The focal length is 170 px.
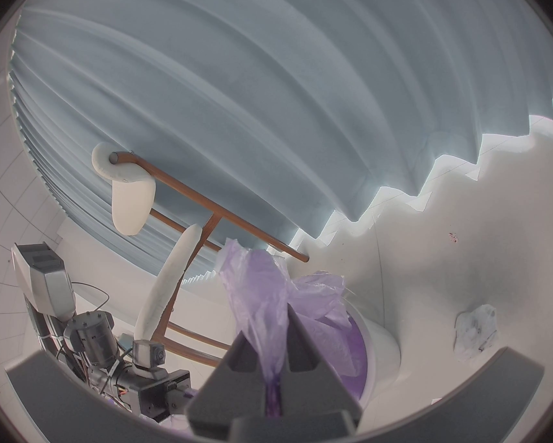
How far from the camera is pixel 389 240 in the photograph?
441 millimetres

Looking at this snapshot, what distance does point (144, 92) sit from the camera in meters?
0.335

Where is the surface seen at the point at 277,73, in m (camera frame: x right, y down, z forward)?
(0.004, -0.333, 0.303)

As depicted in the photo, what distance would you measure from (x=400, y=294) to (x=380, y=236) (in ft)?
0.626

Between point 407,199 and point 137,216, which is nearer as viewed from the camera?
point 407,199

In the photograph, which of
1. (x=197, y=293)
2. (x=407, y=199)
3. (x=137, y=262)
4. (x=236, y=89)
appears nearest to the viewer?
(x=236, y=89)

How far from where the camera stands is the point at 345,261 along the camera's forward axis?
53.0cm

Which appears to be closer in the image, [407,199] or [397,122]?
[397,122]

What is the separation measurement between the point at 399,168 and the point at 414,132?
0.357ft

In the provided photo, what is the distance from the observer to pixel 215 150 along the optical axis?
45.7cm

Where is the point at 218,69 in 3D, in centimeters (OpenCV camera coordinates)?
(-13.5, -35.0, 29.0)

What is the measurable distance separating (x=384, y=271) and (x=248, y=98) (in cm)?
56.4

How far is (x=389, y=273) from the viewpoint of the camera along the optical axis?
0.392 meters

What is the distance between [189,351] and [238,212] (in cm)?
52.4

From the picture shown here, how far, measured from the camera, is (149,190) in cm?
48.6

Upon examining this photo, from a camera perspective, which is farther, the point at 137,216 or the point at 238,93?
the point at 137,216

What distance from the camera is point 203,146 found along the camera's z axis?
0.443 metres

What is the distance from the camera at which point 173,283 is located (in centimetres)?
33.1

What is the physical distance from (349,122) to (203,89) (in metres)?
0.370

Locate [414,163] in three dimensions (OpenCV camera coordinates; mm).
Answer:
(371, -153, 358)

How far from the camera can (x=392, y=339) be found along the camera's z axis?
267 millimetres

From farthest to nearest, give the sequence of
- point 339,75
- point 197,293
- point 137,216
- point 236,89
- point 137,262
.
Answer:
point 137,262 > point 197,293 > point 137,216 > point 236,89 > point 339,75

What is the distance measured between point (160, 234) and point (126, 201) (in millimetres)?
576
